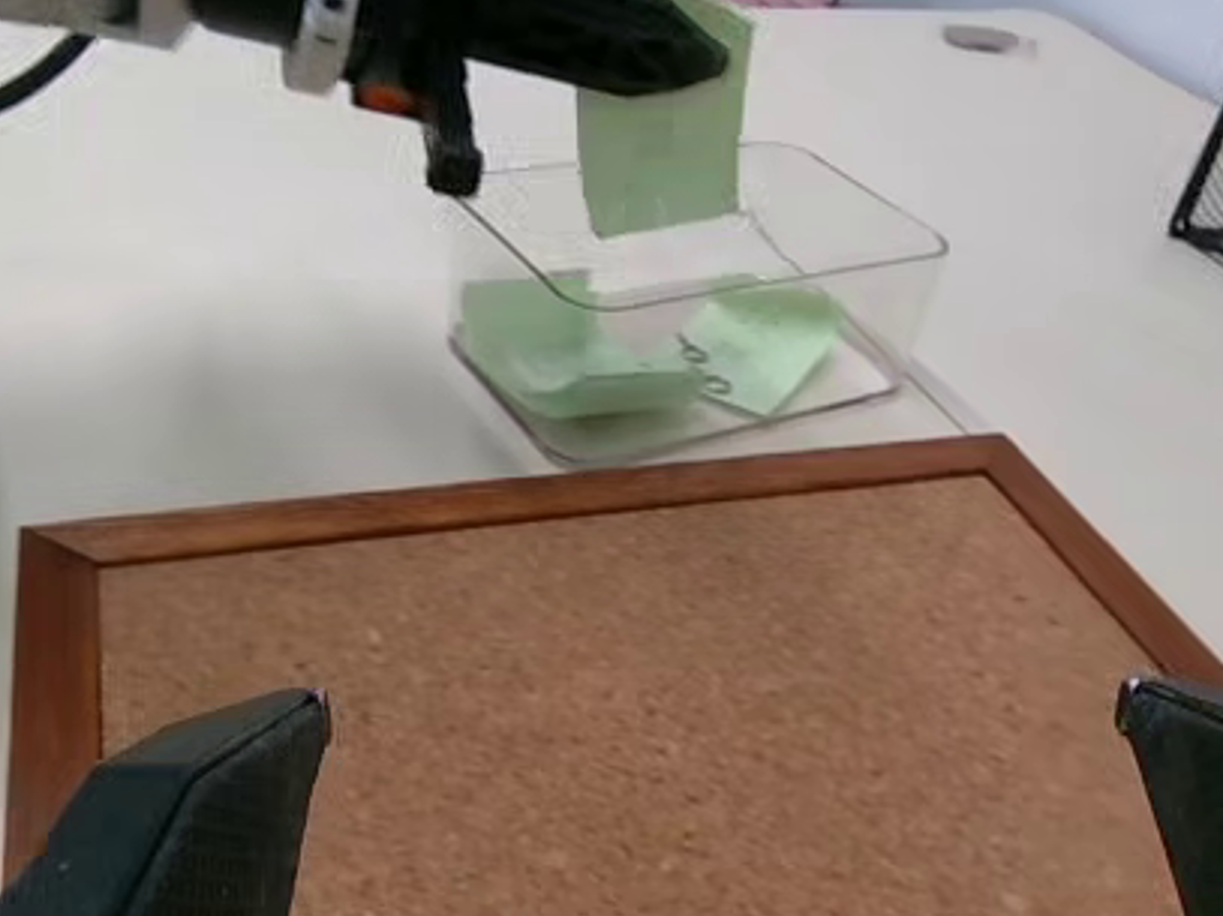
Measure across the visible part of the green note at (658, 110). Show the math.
True span ≈ 4.6 cm
Opposite edges: (577, 103), (739, 117)
Span in the image = √((739 - 577)² + (117 - 103)²) = 163 px
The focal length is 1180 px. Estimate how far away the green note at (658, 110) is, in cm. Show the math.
Distance from the camera = focal length · true span / span in the image = 1180 · 4.6 / 163 = 33.3 cm
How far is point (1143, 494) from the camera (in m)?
0.39
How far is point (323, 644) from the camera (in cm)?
27.9
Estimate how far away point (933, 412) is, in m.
0.41
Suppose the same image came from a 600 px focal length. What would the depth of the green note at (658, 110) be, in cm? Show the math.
Distance from the camera = focal length · true span / span in the image = 600 · 4.6 / 163 = 16.9 cm
